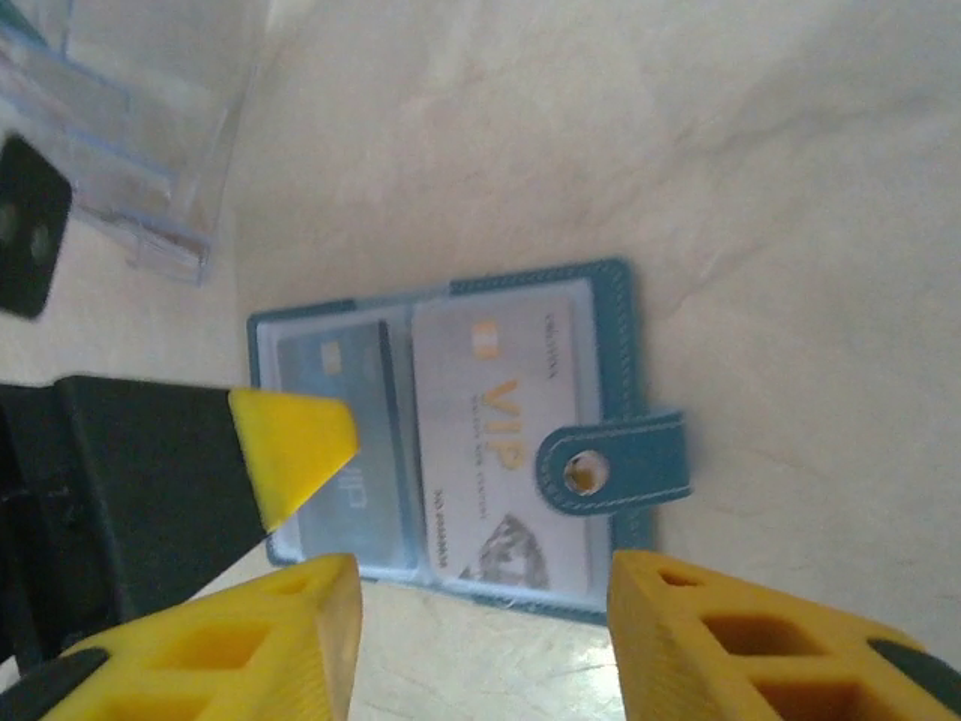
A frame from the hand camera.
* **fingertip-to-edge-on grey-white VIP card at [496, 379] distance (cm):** 9.0
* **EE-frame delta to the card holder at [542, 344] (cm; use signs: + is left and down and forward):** (-1.8, -0.1, +8.9)
